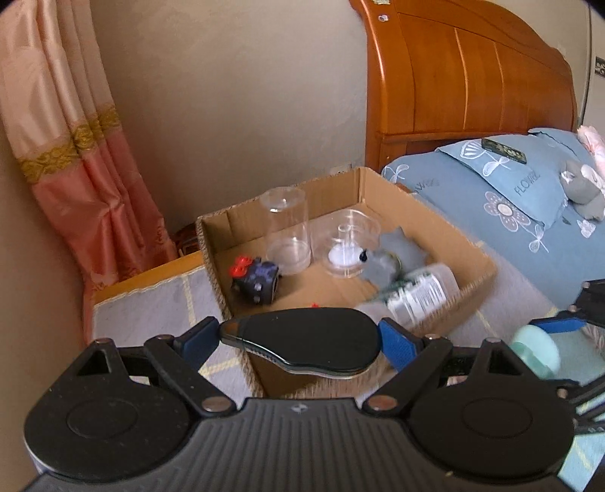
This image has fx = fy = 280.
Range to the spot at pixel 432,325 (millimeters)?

203 mm

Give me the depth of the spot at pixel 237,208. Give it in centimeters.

34.6 cm

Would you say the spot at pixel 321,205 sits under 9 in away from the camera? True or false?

false

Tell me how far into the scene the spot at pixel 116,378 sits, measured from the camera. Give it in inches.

2.4 in

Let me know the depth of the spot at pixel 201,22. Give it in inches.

21.1 in

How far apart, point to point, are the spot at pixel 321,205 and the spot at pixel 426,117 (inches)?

24.0 in

